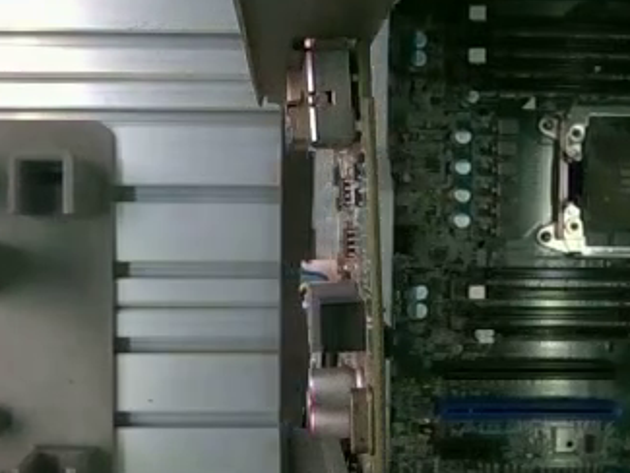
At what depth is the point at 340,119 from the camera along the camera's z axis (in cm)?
12.2

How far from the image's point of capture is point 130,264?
40.2cm

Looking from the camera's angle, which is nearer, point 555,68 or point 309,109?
point 309,109

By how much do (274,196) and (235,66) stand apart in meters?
0.071

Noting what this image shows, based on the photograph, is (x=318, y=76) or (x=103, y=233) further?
(x=103, y=233)

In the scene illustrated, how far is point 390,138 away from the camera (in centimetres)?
38.9

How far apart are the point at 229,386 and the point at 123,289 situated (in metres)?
0.077

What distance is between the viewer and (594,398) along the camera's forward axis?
391 millimetres

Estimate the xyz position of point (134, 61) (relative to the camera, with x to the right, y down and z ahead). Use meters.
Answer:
(-0.094, -0.091, 0.403)

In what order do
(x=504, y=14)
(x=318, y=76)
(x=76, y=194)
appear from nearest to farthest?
(x=318, y=76) → (x=76, y=194) → (x=504, y=14)

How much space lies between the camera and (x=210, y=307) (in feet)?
1.324

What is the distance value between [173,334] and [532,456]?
19.8 cm

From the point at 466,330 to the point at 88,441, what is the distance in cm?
20.6

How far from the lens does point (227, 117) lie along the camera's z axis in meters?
0.405

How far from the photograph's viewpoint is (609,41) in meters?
0.393

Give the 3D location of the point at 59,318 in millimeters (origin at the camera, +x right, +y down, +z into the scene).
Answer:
(-135, 43, 395)

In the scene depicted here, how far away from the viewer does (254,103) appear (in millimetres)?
406

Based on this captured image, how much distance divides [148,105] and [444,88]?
153 millimetres

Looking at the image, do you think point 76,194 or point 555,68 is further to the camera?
point 555,68

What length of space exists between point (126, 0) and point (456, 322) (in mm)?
238

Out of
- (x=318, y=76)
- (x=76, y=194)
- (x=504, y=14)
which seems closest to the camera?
(x=318, y=76)

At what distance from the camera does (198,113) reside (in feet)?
1.327

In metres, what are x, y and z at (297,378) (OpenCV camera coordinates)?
(-0.009, 0.073, 0.388)
